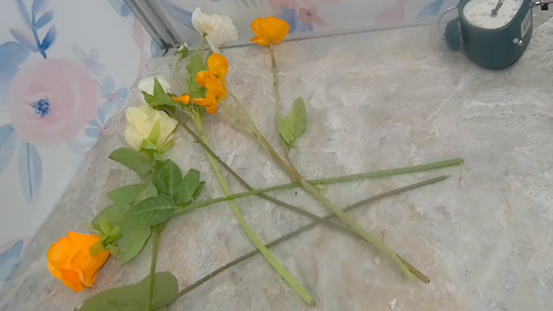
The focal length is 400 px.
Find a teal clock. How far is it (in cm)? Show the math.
Location: (492, 27)
Edge pixels: (446, 25), (532, 25)
Size in the image = 532 − 446 = 86 px
Physical size ≈ 9.6 cm
Distance = focal length × physical size / size in the image = 400 × 9.6 / 86 = 44.7 cm
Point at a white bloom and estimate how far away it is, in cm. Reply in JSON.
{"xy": [150, 127], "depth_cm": 57.4}
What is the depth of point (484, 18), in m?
0.463
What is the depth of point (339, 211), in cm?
42.5
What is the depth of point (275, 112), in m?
0.556
